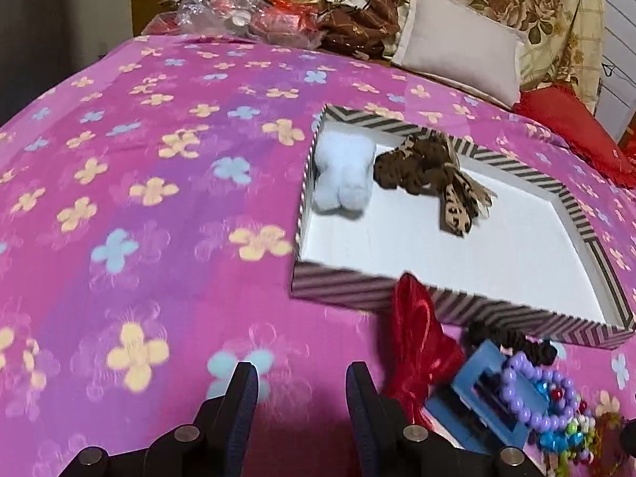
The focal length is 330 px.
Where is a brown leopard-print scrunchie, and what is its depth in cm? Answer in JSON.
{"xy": [431, 177], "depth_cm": 27.2}
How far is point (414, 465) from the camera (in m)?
0.067
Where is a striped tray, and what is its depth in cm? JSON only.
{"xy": [458, 297], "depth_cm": 18.0}
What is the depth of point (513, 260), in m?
0.259
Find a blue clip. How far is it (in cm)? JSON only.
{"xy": [485, 404], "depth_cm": 15.1}
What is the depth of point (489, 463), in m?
0.063
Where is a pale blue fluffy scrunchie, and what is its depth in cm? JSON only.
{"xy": [343, 180], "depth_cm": 23.0}
